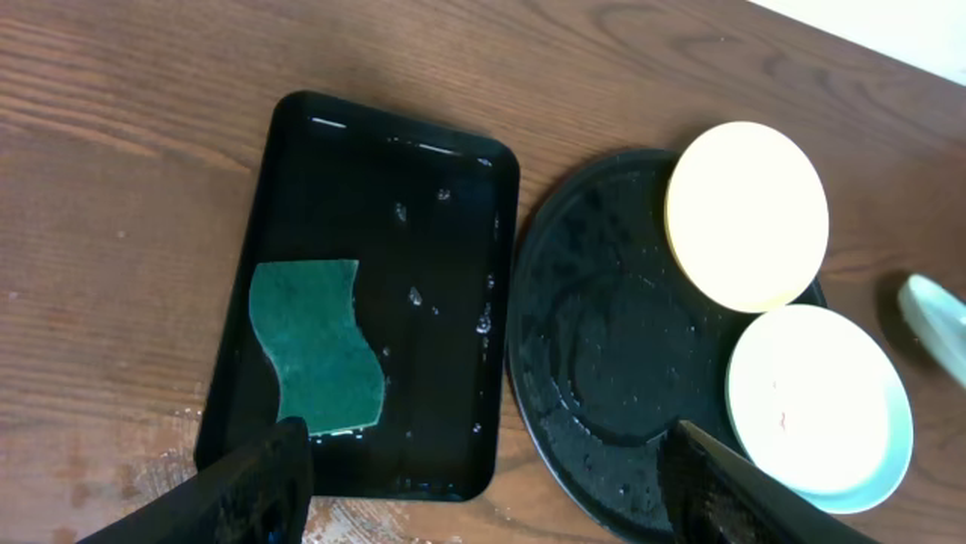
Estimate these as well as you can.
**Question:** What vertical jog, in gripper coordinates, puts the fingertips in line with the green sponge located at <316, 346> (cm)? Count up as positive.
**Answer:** -12.7

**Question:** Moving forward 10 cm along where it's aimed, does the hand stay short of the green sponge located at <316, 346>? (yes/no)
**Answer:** Yes

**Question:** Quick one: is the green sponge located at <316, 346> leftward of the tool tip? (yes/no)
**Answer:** Yes

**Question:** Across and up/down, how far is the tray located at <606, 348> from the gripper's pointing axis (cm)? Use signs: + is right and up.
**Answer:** [10.3, -17.5]

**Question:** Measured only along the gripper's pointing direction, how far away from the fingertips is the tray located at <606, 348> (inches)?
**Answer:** 11.2

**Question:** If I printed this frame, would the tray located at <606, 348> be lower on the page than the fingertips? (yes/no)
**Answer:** No

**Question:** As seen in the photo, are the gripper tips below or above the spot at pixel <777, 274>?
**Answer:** Below

